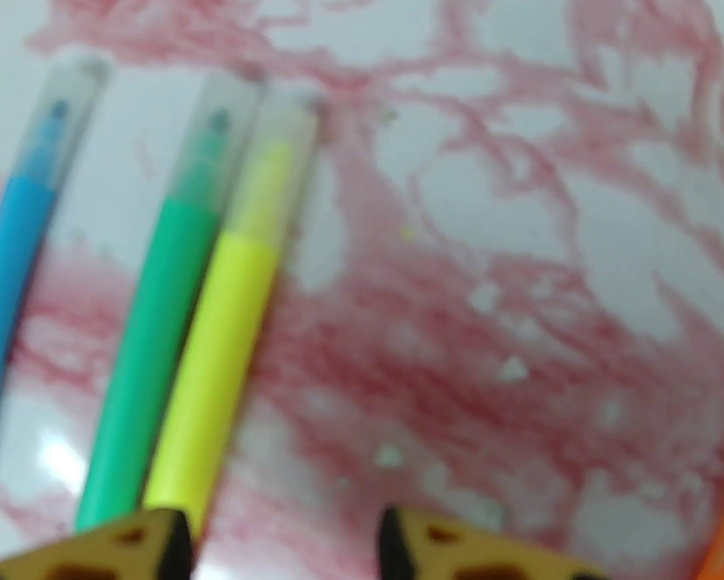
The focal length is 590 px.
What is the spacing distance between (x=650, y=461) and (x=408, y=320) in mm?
78

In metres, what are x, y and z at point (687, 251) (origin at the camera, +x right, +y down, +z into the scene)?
(0.090, -0.009, 0.141)

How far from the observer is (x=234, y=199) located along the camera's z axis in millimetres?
139

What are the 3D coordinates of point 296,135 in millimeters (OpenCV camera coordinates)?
(-16, -39, 147)

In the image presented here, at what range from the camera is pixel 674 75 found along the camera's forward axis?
146mm

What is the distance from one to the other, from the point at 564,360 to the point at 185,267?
97 millimetres

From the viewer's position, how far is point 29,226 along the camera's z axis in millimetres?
144

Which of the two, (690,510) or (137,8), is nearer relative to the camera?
(690,510)

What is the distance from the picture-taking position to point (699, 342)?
0.138 meters

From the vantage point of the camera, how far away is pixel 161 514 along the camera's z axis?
83 millimetres

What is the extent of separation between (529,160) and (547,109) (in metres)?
0.016

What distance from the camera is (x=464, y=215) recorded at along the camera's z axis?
0.146 m

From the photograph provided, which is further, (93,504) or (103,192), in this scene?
(103,192)

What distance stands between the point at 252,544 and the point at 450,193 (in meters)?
0.103

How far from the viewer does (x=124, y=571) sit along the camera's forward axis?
67mm

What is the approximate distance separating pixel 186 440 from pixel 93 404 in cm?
3.5

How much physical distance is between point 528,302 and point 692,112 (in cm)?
7.8

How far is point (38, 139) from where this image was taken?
14.5 centimetres

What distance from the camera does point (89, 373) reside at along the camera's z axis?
14.7cm

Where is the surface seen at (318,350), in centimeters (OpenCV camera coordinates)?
(-1.1, 1.5, 14.5)
